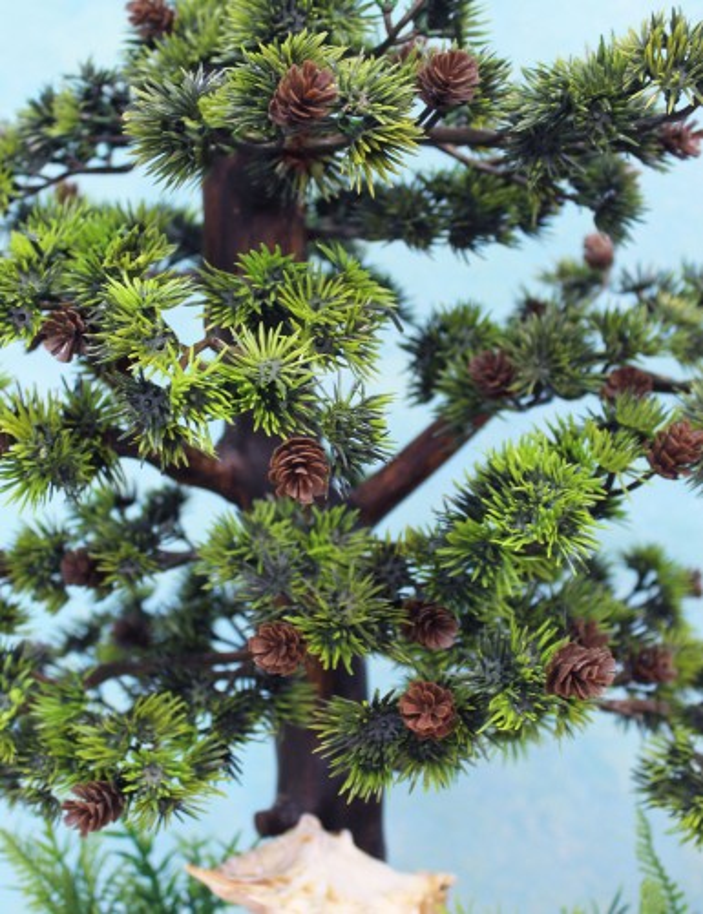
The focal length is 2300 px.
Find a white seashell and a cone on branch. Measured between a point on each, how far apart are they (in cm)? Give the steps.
White seashell: pixel (322, 878), depth: about 70.5 cm
Cone on branch: pixel (579, 672), depth: about 64.8 cm
Offset in the image plane: about 10.1 cm
Depth offset = 70.5 - 64.8 = 5.7 cm
Distance = sqrt(offset in the image plane^2 + depth offset^2) = sqrt(10.1^2 + 5.7^2) = 11.6 cm
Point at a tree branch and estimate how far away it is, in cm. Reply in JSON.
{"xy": [161, 663], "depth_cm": 74.3}
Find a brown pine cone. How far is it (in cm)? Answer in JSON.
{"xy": [300, 469], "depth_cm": 61.9}
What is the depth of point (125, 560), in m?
0.741
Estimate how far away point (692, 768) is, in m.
0.734
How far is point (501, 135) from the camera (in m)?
0.686
